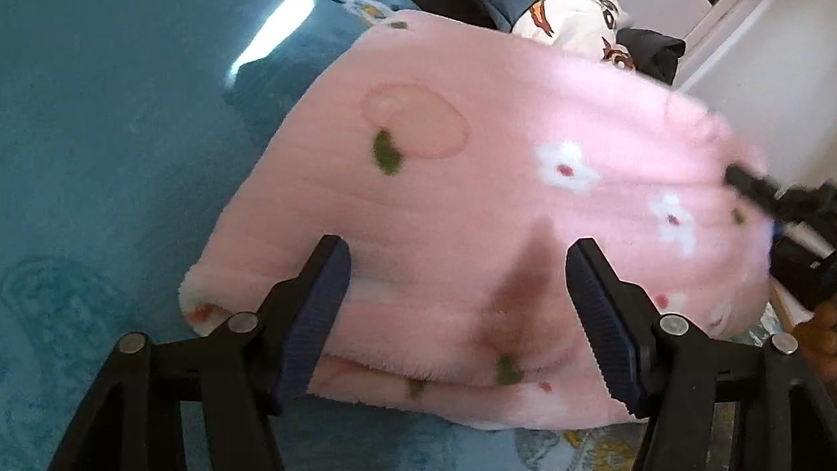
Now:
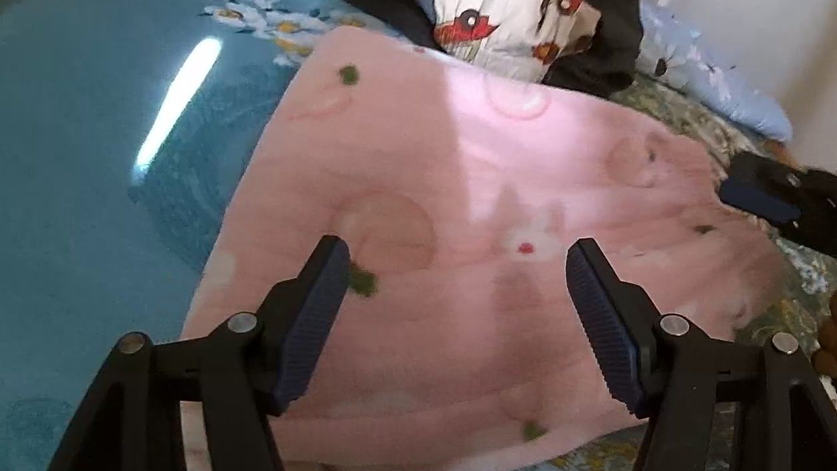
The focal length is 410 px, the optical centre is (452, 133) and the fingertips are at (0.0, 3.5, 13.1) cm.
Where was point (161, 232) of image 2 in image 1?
[253, 141]
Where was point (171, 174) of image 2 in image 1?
[267, 93]
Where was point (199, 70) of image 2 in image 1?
[294, 17]
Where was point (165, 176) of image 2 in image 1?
[261, 93]
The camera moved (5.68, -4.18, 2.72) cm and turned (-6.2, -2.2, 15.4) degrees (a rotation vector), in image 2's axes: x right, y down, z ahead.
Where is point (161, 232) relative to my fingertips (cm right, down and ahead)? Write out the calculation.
Match in image 1: (253, 141)
Lens distortion: too large to triangulate
Depth ≈ 16.7 cm
Right of the camera ≈ -15.0 cm
Down from the camera ≈ 5.1 cm
Offset = (right, down, depth) − fingertips = (-15.0, 5.1, 16.7) − (0.0, 3.5, 13.1) = (-15.0, 1.6, 3.6) cm
Would closing now pinch that exact spot? no
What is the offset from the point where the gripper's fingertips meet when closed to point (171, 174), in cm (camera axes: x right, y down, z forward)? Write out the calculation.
Match in image 1: (267, 93)
Lens distortion: too large to triangulate
Depth ≈ 19.5 cm
Right of the camera ≈ -16.2 cm
Down from the camera ≈ 2.4 cm
Offset = (right, down, depth) − fingertips = (-16.2, 2.4, 19.5) − (0.0, 3.5, 13.1) = (-16.2, -1.1, 6.4) cm
Would closing now pinch that exact spot? no
